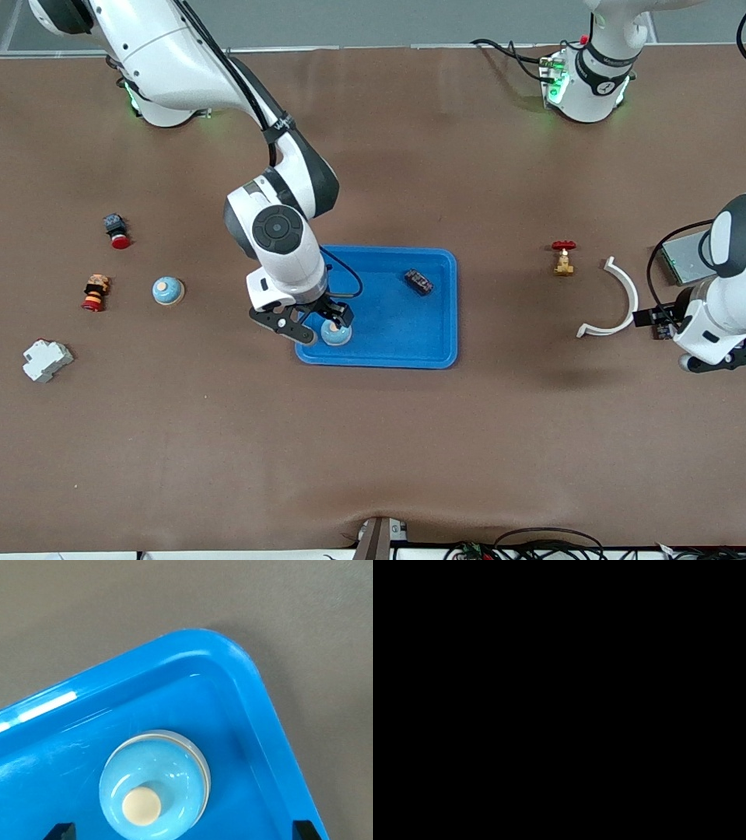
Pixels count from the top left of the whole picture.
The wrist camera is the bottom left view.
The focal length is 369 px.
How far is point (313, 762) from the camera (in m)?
0.221
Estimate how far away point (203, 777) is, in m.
0.207
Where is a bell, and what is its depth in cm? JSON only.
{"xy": [154, 786], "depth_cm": 18.8}
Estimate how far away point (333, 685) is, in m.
0.217
